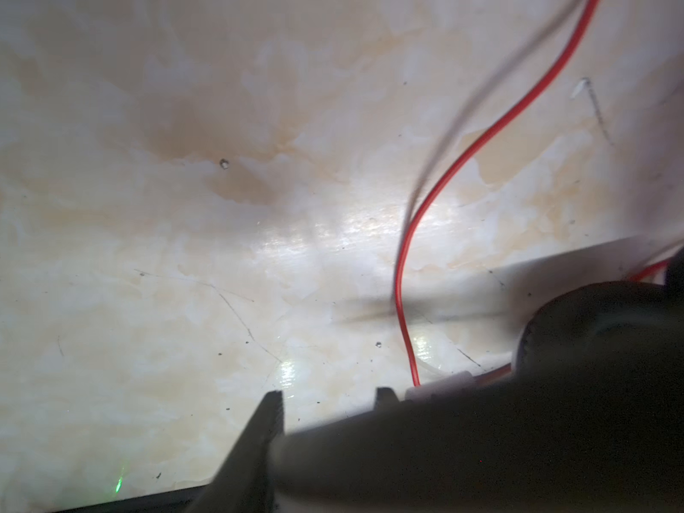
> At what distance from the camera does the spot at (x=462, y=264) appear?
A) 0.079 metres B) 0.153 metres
B
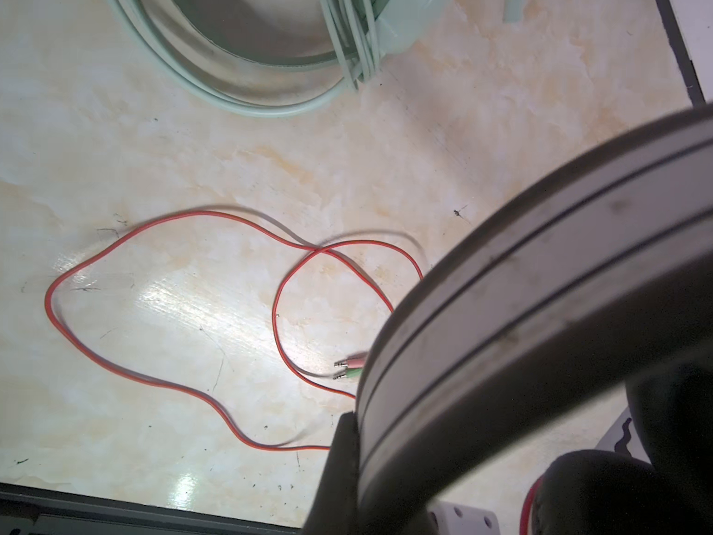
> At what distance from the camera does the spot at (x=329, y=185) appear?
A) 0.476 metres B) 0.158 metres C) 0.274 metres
C
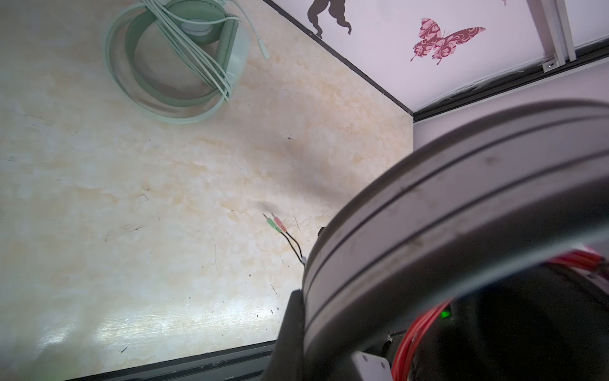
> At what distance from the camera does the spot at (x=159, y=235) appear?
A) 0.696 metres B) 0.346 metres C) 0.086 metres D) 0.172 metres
B
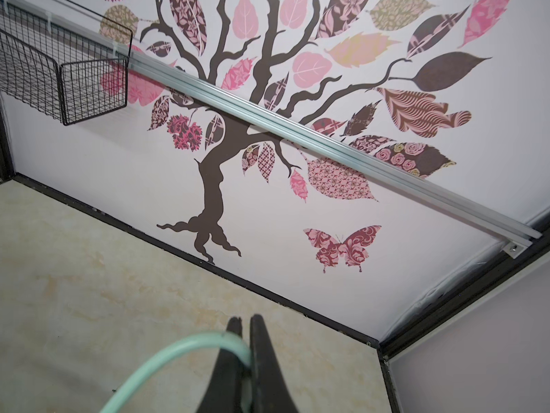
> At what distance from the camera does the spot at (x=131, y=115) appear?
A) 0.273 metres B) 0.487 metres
B
